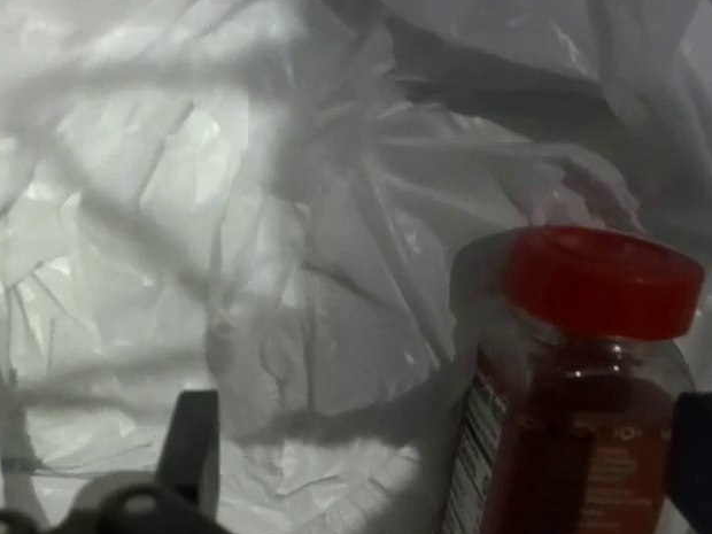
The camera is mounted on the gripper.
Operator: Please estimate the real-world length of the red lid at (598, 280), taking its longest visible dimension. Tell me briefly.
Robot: Around 4.1 cm long.
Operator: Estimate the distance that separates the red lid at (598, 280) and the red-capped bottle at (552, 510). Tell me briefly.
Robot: That's roughly 5.6 cm.
